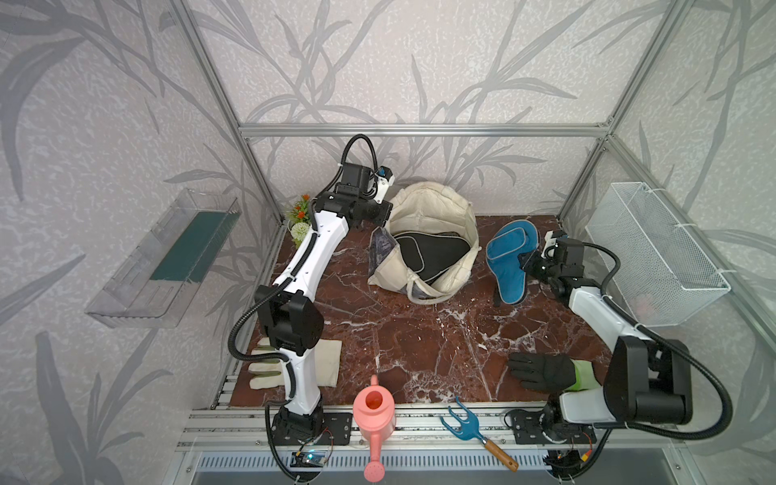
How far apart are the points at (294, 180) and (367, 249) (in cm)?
38.8
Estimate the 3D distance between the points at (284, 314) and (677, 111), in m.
1.037
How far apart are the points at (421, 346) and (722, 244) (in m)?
0.753
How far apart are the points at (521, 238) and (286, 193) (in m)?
0.889
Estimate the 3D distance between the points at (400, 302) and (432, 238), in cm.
23.6
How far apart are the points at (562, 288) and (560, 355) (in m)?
0.316
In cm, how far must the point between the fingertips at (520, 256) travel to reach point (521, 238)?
5.7
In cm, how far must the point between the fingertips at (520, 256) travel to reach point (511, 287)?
10.8
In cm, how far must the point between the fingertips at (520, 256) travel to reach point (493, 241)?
11.7
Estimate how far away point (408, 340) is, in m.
0.906
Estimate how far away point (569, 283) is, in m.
0.642
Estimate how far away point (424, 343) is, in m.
0.897
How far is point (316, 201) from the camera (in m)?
0.627
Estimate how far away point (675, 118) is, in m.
0.756
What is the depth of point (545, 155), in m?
1.069
